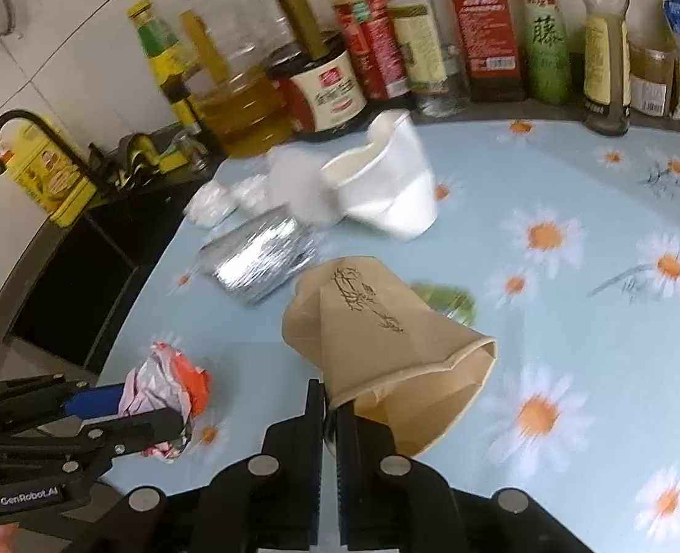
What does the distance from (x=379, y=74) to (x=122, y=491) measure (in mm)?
485

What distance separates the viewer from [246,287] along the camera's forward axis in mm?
278

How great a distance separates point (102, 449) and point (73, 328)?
26.12 inches

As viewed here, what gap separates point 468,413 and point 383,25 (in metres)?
0.37

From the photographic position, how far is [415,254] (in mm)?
284

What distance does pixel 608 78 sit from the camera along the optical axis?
0.25 metres

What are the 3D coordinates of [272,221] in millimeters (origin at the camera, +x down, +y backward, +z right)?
(-42, -279, -50)

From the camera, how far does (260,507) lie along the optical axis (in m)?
0.07

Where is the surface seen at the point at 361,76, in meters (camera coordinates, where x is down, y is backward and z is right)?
(-0.234, -0.397, 0.027)

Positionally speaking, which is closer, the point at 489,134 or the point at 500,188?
the point at 500,188

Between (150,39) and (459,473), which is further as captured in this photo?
(150,39)

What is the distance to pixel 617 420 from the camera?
0.525 feet

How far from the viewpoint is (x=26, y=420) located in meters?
0.15

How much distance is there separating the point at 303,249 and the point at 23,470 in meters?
0.24

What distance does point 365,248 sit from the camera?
12.02 inches

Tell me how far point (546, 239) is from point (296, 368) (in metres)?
0.21

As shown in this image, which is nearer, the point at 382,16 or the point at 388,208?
the point at 388,208

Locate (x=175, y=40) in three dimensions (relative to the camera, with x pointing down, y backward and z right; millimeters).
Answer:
(-335, -416, -223)

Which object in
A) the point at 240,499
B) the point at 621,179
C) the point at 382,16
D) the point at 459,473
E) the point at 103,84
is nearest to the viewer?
the point at 240,499

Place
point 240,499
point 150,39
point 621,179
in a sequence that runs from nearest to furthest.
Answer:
point 240,499, point 621,179, point 150,39

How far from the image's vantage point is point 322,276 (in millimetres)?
164

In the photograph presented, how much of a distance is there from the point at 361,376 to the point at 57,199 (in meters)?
0.78

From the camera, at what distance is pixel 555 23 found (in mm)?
276
